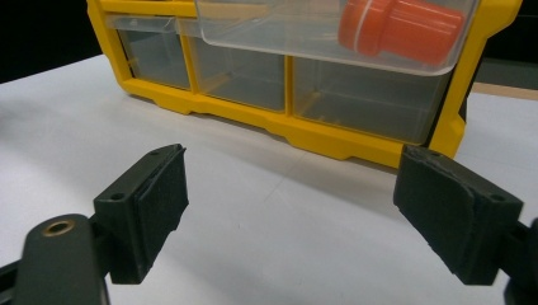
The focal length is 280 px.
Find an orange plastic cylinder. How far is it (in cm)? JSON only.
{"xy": [407, 28], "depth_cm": 9.4}
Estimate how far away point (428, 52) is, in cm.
9.4
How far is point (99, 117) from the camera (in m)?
0.336
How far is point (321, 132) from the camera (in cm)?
23.7
